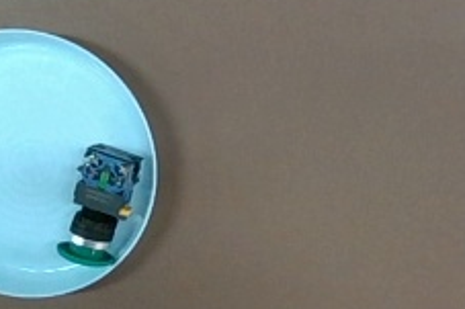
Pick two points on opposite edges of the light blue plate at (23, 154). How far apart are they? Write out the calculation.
Real size ≈ 18.4 cm
Endpoints: (23, 31), (23, 295)
Apparent size = 295 − 31 = 264 px
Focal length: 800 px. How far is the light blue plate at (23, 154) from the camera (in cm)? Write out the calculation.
Depth = focal length × real size ÷ apparent size = 800 × 18.4 ÷ 264 = 55.8 cm
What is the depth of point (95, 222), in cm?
53.5
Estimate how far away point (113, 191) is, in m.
0.527
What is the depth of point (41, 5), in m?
0.536
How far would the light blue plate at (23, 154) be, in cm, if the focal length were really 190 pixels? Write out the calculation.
Depth = focal length × real size ÷ apparent size = 190 × 18.4 ÷ 264 = 13.2 cm
